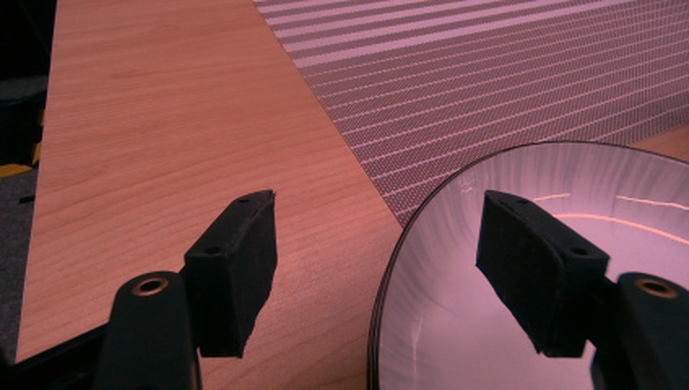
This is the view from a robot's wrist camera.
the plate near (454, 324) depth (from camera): 126 millimeters.
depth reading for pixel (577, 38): 306 millimeters.
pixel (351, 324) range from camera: 143 millimeters.
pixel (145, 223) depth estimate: 166 millimeters.
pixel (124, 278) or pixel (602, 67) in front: Pixel (124, 278).
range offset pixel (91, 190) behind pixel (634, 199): 27 millimeters.
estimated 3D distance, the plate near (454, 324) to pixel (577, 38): 305 millimeters.
